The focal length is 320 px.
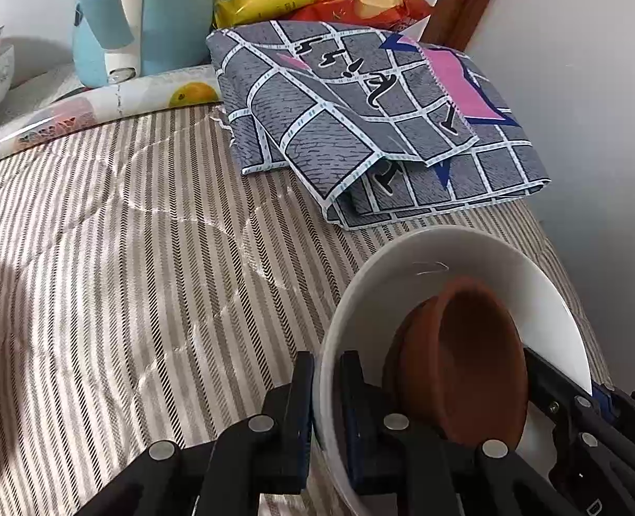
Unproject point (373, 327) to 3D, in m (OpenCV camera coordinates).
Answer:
(0.021, 0.026, 0.117)

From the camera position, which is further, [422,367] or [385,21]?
[385,21]

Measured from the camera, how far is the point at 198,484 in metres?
0.059

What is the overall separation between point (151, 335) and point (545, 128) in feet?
1.566

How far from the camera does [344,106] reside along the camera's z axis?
0.574ft

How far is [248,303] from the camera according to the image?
15.9 cm

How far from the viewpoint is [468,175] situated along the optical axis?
0.780 feet

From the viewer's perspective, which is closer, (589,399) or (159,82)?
(589,399)

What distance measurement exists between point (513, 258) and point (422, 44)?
0.267 metres

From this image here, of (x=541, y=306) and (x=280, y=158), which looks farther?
(x=280, y=158)

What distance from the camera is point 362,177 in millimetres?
199

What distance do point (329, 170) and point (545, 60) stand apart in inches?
15.51

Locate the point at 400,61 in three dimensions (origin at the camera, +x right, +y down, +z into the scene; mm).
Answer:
(68, -165, 226)

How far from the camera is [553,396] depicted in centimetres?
9.5

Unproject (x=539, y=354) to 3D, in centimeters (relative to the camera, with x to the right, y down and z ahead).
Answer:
(10.5, 4.4, 12.0)

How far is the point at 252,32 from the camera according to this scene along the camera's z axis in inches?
7.50

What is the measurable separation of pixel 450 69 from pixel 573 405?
282 mm

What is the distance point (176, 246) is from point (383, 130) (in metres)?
0.142

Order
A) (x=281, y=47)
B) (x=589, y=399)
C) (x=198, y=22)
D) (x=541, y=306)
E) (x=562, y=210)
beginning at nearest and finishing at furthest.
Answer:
(x=589, y=399), (x=541, y=306), (x=281, y=47), (x=198, y=22), (x=562, y=210)

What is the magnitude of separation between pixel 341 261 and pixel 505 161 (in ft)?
0.595

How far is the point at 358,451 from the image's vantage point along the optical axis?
0.067m

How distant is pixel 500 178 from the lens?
0.769 ft

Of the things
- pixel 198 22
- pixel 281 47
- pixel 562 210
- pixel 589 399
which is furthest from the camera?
pixel 562 210
